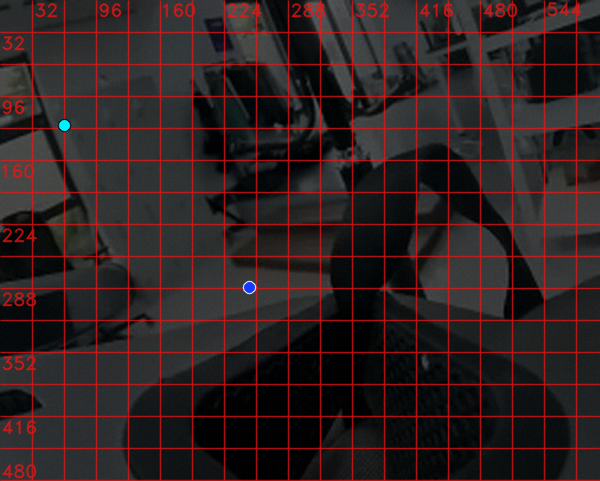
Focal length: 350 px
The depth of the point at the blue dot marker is 8.6 ft.
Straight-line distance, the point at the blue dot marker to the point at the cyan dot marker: 6.3 ft.
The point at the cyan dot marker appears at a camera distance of 8.4 ft.
